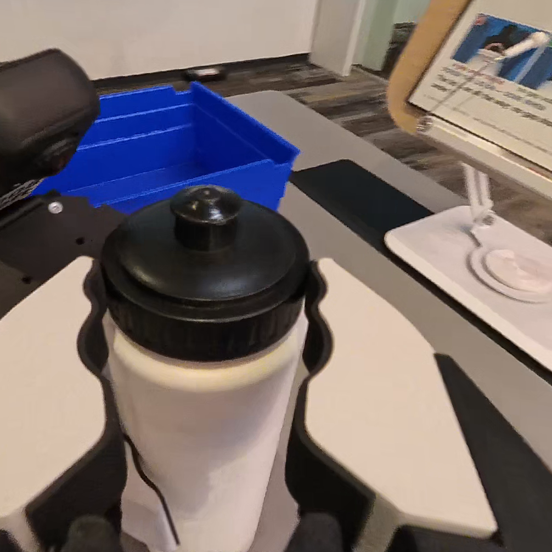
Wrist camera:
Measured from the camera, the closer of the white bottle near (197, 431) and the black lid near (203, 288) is the black lid.
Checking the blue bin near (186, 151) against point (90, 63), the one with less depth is the blue bin near (186, 151).
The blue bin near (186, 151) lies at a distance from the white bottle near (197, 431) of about 19.6 inches.
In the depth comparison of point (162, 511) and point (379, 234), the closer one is point (162, 511).
